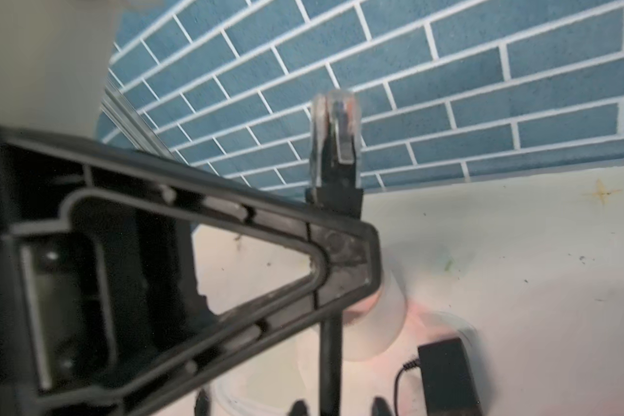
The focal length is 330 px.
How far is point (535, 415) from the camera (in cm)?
22.0
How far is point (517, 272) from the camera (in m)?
0.296
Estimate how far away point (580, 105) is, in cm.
33.1
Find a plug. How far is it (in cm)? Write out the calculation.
Position in the image: (451, 399)
Opposite edges: (425, 398), (474, 385)
Size in pixels = √((474 - 425)² + (398 - 385)²) = 51 px
True size ≈ 3.5 cm
Depth = focal length × true size / size in pixels = 330 × 3.5 / 51 = 22.6 cm
